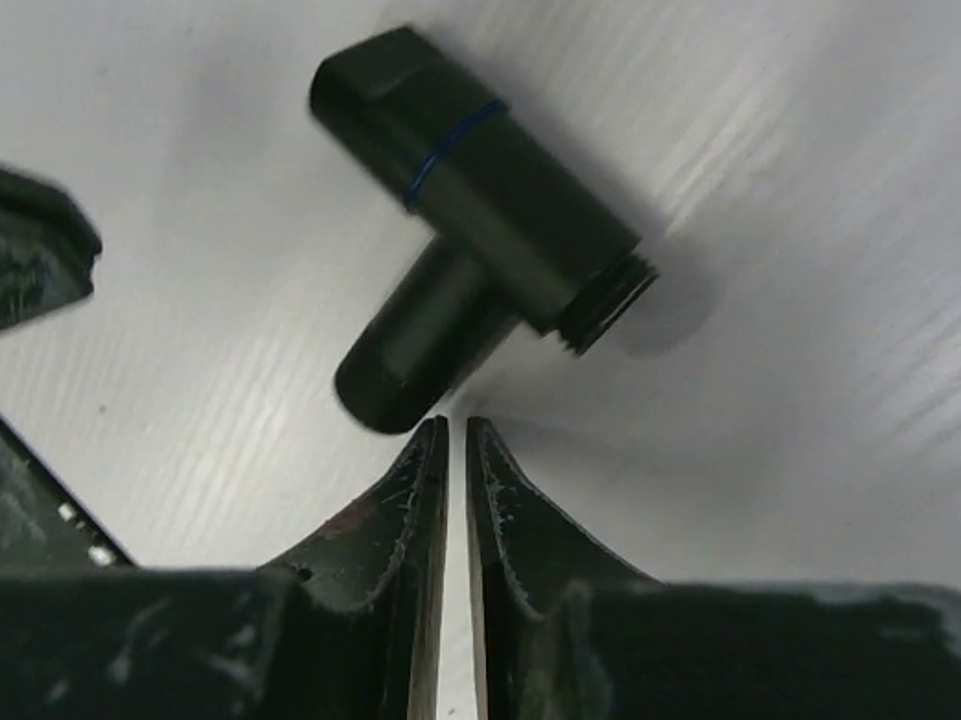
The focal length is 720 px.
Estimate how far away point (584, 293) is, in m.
0.110
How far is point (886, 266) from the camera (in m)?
0.109
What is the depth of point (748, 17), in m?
0.110
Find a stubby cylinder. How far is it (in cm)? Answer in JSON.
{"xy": [532, 251], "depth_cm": 11.1}
